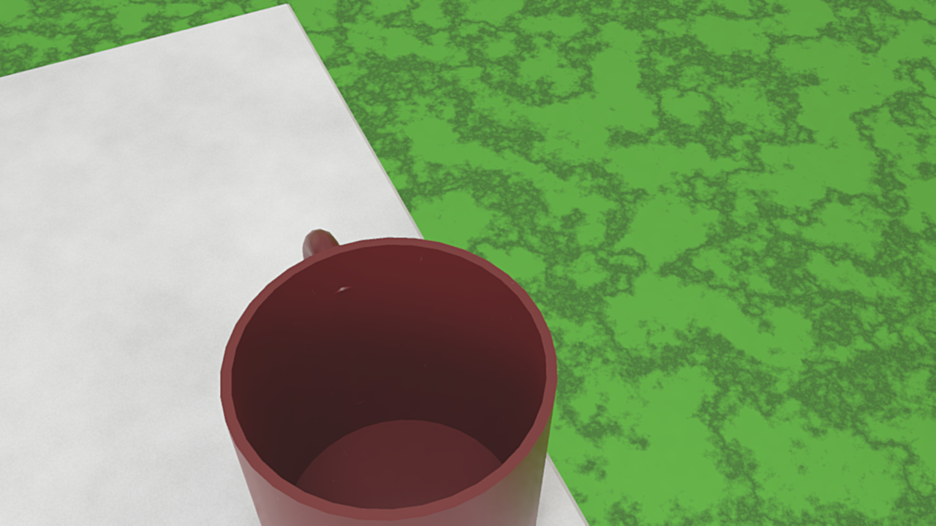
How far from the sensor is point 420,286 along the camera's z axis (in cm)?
31.3

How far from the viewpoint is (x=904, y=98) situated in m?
1.582

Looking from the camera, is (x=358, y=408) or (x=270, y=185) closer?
(x=358, y=408)

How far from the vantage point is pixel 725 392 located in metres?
1.229

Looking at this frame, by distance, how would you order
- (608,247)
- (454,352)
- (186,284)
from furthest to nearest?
(608,247) > (186,284) > (454,352)

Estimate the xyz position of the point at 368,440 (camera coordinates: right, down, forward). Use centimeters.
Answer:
(-3.7, 6.6, 37.2)

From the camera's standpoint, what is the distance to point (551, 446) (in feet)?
3.865

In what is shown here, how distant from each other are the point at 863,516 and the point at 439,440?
90.9 centimetres

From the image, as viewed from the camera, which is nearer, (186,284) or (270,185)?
(186,284)

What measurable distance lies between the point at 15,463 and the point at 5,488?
0.40 inches

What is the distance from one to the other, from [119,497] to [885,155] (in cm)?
138.8

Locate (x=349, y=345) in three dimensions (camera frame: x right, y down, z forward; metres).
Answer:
(-0.040, 0.028, 0.333)

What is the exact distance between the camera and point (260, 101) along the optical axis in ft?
1.633

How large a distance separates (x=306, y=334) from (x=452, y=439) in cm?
8.6

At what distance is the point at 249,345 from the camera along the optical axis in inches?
11.24

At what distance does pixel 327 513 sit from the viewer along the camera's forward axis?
9.60 inches

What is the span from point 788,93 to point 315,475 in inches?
54.81

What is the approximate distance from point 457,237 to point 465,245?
1.8cm

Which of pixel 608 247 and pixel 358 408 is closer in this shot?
pixel 358 408

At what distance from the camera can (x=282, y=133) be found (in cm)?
48.3

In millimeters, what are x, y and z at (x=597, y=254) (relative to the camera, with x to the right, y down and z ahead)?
(179, -12, 1368)

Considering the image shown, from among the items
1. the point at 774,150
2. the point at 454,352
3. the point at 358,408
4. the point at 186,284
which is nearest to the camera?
the point at 454,352

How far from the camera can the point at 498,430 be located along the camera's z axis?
353mm
